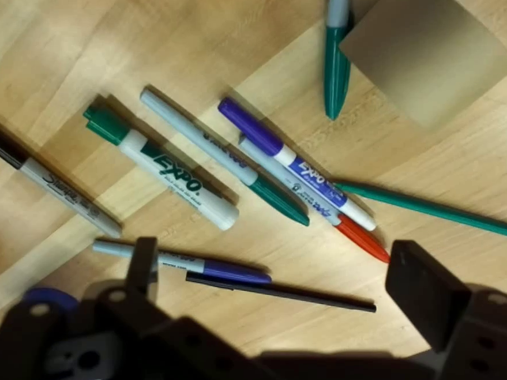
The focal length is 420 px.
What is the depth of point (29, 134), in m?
0.290
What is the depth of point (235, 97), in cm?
25.9
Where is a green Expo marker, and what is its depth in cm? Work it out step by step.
Location: (106, 124)
Endpoints: (86, 109), (234, 221)
Apparent size = √((234 − 86)² + (221 − 109)²) = 186 px
Real size ≈ 12.1 cm
Distance from the camera = focal length × real size ÷ apparent size = 420 × 12.1 ÷ 186 = 27.3 cm
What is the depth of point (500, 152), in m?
0.255
